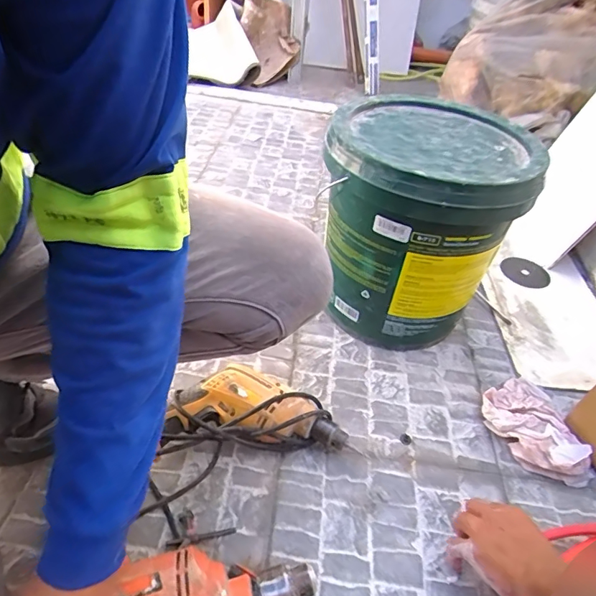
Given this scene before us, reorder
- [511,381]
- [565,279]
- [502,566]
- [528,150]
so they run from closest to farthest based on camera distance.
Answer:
[502,566] < [528,150] < [511,381] < [565,279]

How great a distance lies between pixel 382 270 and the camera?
66.0 centimetres

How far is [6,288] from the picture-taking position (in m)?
0.367

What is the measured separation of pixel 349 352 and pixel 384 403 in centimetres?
10.9

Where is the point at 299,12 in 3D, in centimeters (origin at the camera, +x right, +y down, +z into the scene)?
(0.6, -102.4, 164.6)

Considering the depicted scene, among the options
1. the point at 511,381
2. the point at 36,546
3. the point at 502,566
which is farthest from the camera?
the point at 511,381

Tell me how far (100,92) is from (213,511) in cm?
48.7

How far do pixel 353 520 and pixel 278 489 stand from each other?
3.90 inches

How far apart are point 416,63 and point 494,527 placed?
6.639 ft

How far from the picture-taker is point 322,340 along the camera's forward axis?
30.88 inches

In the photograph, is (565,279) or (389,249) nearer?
(389,249)

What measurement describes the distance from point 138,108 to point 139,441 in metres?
0.213

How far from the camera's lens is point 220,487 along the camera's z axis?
0.576m

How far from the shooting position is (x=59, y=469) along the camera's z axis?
0.300 m

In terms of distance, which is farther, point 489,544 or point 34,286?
point 489,544

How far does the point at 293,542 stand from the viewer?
534 millimetres

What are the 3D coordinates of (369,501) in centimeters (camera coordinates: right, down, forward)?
(9.0, 25.8, 58.1)

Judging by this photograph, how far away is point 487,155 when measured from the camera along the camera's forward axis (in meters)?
0.627

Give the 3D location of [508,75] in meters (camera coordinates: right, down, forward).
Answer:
(0.562, -0.595, 1.228)

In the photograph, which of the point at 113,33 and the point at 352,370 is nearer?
the point at 113,33

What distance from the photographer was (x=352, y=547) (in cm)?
53.6

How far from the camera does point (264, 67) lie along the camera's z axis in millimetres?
1672

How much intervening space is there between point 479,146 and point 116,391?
0.586m
